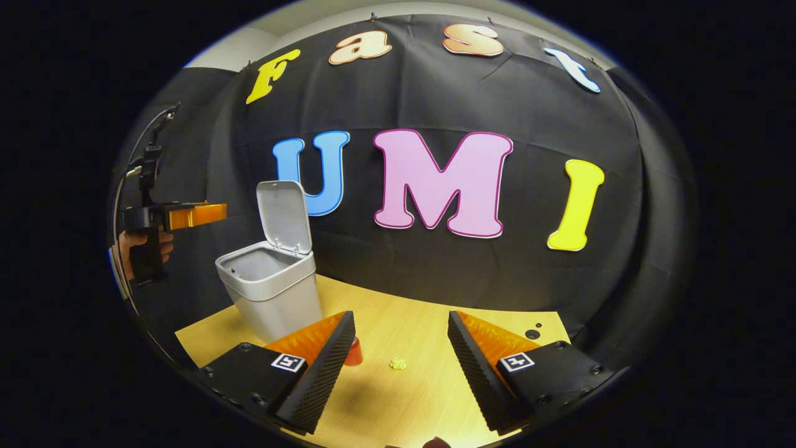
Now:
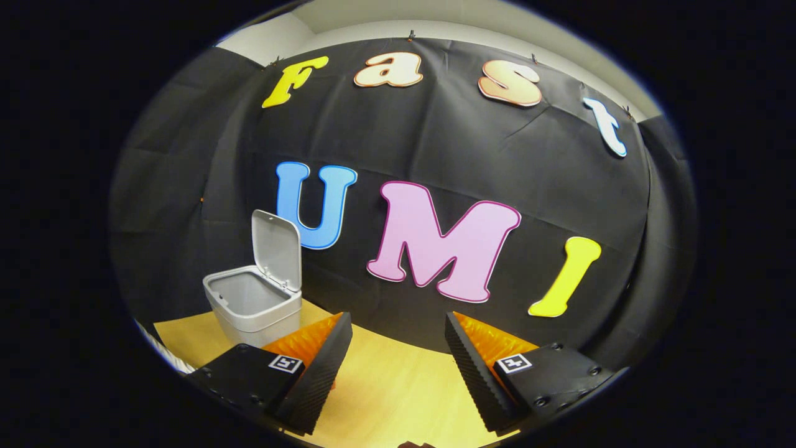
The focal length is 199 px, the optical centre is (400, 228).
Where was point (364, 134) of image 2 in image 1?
[349, 100]
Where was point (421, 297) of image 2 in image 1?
[434, 240]
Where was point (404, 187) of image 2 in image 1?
[395, 134]
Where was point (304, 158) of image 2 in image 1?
[296, 134]
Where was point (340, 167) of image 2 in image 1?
[332, 132]
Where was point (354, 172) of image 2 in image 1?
[346, 133]
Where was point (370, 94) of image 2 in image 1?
[346, 69]
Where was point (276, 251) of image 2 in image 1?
[283, 218]
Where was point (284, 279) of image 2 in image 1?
[295, 244]
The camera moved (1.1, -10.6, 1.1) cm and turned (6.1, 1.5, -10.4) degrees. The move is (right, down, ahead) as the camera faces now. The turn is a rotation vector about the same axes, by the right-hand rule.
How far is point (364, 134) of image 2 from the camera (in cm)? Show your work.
In image 1: (349, 100)
Lens distortion: too large to triangulate
Estimated depth ≈ 49.8 cm
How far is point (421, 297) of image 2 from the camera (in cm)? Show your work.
In image 1: (434, 240)
Lens distortion: too large to triangulate
Estimated depth ≈ 54.0 cm
